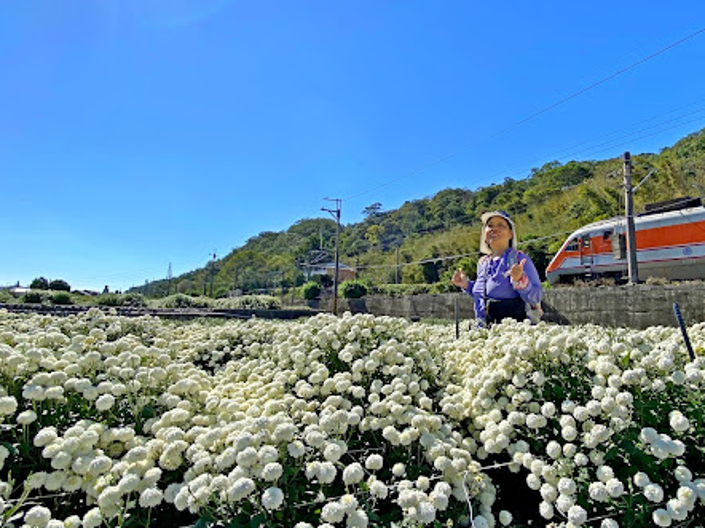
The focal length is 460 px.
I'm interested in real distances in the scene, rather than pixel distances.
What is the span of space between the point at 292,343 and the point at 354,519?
5.48 feet

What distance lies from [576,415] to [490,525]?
1.84 feet

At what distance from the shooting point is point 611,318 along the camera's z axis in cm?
1019

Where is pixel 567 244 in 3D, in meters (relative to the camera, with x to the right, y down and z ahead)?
(9.21, -0.83, 19.08)

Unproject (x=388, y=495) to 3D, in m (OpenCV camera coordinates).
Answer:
(0.14, 0.86, 1.79)

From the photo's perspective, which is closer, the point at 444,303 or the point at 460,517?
the point at 460,517

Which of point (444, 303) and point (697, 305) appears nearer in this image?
point (697, 305)

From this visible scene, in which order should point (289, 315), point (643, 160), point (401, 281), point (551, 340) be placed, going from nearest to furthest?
point (551, 340)
point (289, 315)
point (643, 160)
point (401, 281)

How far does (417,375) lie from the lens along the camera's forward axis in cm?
266

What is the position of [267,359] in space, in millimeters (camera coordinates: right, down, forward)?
(-584, 662, 3363)

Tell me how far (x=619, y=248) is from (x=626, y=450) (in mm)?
17400

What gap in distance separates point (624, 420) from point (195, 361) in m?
3.17

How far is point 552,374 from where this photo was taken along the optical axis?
2.38 metres

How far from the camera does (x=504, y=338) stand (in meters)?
2.84

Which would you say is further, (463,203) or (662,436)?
(463,203)

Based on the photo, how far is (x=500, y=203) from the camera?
50.9 m

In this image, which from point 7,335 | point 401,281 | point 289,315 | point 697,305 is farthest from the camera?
point 401,281

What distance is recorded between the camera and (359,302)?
80.0 feet

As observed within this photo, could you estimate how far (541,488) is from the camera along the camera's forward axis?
5.90 ft

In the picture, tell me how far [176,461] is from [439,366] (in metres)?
1.74

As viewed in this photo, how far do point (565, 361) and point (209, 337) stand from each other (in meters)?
3.11

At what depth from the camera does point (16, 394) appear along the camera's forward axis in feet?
7.19

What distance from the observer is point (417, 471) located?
1909 mm
